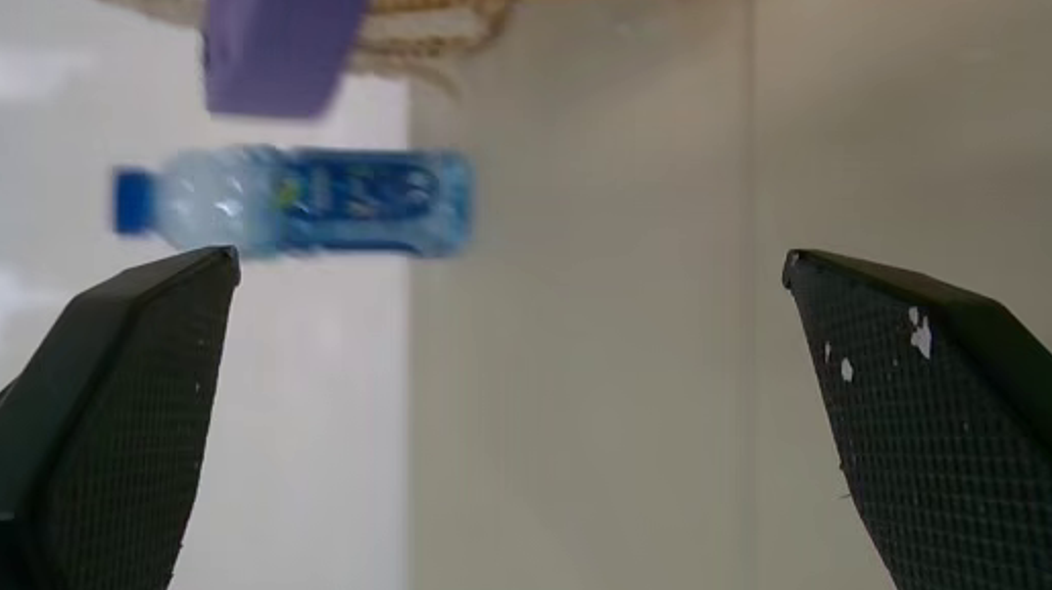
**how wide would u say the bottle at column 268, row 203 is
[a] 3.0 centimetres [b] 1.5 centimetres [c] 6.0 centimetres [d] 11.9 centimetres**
c

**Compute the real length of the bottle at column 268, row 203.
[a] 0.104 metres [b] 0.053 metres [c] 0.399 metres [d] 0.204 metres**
d

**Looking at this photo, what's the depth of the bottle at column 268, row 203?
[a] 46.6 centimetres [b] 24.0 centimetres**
a

